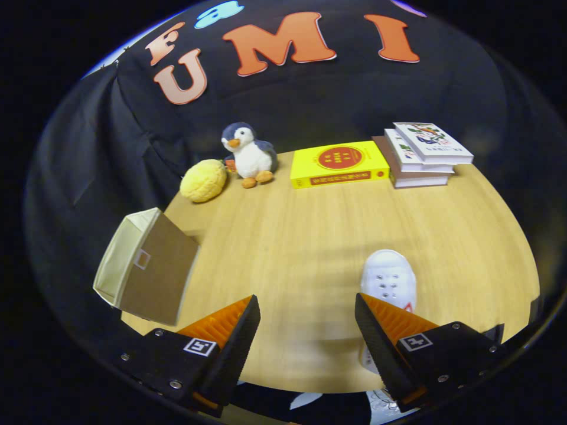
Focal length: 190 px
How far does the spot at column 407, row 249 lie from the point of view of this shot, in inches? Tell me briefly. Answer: The depth of the spot at column 407, row 249 is 12.0 in.
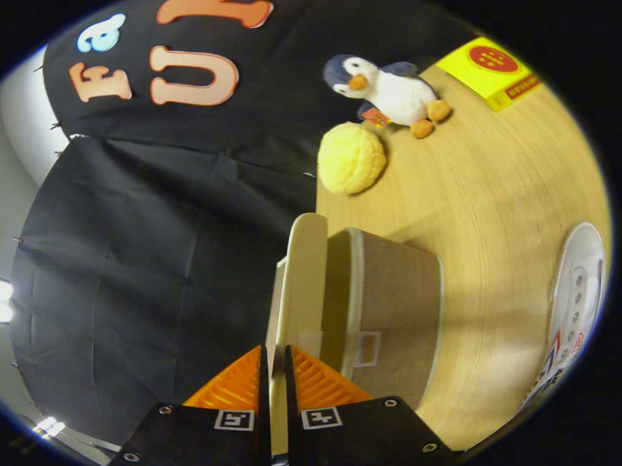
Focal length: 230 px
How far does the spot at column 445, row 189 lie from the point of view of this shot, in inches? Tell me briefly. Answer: The depth of the spot at column 445, row 189 is 13.6 in.
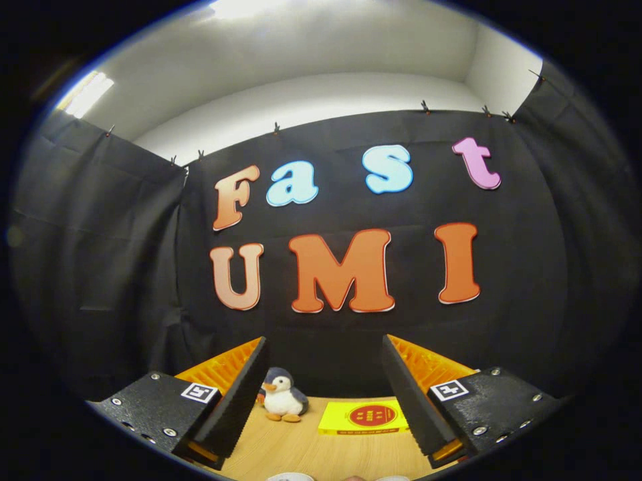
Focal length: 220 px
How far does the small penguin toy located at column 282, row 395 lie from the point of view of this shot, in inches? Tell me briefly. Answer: The depth of the small penguin toy located at column 282, row 395 is 18.8 in.
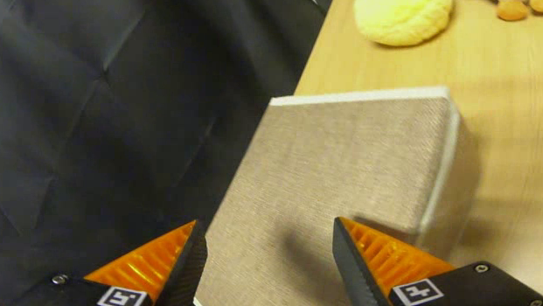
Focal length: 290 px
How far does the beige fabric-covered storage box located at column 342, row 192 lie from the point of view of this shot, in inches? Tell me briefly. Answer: The depth of the beige fabric-covered storage box located at column 342, row 192 is 7.4 in.
